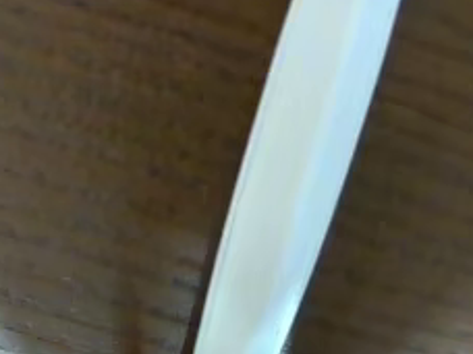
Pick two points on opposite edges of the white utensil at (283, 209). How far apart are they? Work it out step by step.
True size ≈ 1.2 cm
Edges: (234, 194), (329, 224)
Size in the image = sqrt((329 - 234)^2 + (224 - 194)^2) = 100 px
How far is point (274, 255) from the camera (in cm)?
7.8
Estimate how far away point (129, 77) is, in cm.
7.2
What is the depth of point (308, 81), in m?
0.07
